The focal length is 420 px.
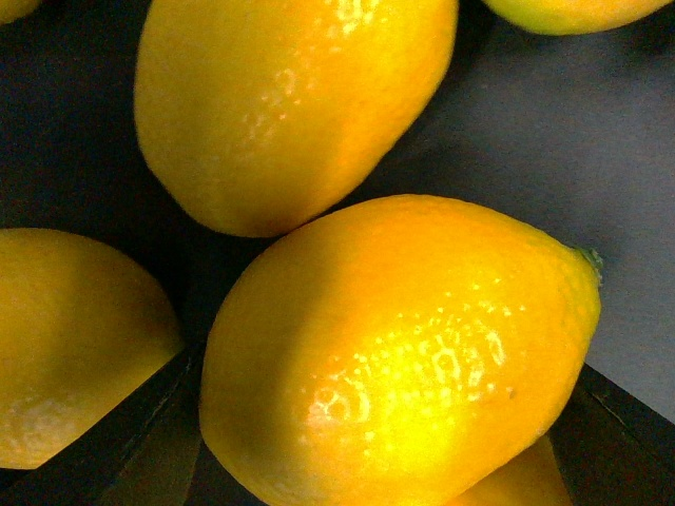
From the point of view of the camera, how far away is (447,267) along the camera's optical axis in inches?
2.60

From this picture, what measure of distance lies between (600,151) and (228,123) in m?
0.09

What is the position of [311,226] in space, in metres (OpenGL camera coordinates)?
(-0.005, 0.006, -0.081)

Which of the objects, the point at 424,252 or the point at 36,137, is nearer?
the point at 424,252

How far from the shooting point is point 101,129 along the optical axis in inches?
5.30

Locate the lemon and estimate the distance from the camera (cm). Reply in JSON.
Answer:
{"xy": [423, 316], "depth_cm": 6.3}

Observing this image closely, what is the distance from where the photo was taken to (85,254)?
0.11 metres

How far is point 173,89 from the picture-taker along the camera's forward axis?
0.231 ft

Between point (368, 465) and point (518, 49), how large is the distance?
0.10 meters

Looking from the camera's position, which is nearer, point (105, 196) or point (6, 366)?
point (6, 366)

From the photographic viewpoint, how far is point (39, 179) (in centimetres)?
14.6

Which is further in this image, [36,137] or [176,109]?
[36,137]

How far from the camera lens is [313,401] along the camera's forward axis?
6.1 centimetres

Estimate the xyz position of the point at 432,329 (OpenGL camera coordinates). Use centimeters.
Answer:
(1.4, -1.1, -6.2)

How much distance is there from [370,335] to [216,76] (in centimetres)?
4.7

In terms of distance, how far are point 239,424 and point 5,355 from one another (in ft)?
0.20

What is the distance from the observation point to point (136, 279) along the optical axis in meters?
0.11

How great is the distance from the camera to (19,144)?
14.5cm
